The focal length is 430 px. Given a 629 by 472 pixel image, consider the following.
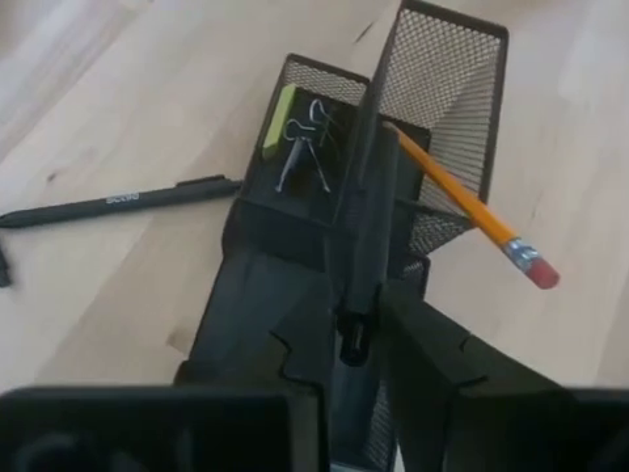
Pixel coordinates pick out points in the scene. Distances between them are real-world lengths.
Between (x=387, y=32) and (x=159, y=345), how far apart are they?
267 millimetres

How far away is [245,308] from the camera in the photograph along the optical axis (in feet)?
0.795

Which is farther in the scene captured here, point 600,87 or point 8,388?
point 600,87

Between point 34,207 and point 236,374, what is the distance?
0.237 metres

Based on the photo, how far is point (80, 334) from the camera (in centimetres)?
22.6

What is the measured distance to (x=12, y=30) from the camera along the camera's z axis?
271 mm

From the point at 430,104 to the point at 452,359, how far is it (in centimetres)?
20.8

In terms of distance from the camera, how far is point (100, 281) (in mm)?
236

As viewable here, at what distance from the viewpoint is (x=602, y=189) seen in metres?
0.309

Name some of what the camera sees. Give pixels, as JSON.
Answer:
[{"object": "black pen", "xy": [362, 197]}]

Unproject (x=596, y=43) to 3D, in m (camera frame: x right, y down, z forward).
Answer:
(0.228, -0.155, 0.348)

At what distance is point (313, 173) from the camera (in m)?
0.260

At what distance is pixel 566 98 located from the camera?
32.7 cm

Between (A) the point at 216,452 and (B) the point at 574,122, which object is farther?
(B) the point at 574,122

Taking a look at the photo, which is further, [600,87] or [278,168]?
[600,87]

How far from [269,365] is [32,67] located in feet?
0.967

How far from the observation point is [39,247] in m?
0.235

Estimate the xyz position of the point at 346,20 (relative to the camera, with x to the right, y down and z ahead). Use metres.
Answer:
(0.024, -0.159, 0.316)
